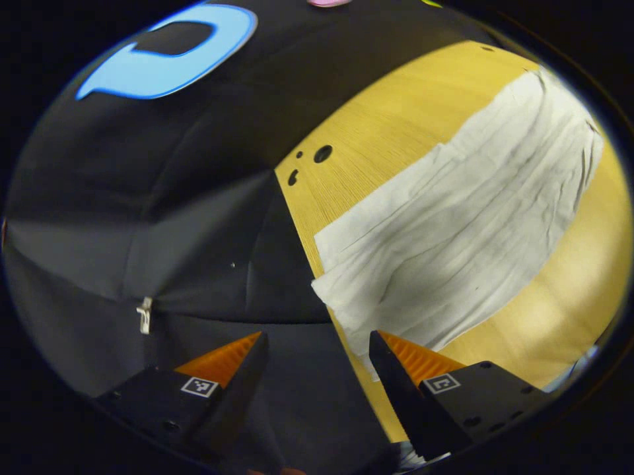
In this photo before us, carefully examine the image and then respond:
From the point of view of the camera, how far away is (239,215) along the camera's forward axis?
56.7 centimetres

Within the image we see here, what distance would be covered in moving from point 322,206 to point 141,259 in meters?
0.478

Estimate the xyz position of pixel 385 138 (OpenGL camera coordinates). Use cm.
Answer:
(13.6, 22.4, -36.5)

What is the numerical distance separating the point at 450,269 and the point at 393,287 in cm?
7.7

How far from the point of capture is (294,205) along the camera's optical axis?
0.474 m

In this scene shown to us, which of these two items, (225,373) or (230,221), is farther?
(230,221)

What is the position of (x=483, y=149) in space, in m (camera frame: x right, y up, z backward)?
(0.242, 0.148, -0.211)

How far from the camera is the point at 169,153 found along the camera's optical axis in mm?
332

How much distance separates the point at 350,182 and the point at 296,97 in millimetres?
280

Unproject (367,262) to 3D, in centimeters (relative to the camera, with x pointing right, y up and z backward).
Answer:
(7.1, -4.0, -28.8)

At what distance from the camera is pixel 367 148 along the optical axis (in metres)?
0.389

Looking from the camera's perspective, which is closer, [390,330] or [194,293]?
[390,330]

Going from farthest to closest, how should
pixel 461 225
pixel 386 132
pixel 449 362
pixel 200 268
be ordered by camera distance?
pixel 200 268, pixel 386 132, pixel 461 225, pixel 449 362

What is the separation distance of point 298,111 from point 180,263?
539 millimetres

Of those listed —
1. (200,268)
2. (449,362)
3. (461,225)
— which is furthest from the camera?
(200,268)

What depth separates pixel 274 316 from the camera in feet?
1.931

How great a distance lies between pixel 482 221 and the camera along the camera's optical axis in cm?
19.1

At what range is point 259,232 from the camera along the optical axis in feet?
2.010

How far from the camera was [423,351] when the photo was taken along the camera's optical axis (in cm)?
9.3

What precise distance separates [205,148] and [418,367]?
0.521 metres

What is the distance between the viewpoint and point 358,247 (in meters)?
0.311

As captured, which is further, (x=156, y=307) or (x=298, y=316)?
(x=298, y=316)

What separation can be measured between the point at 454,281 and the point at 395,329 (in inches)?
3.85
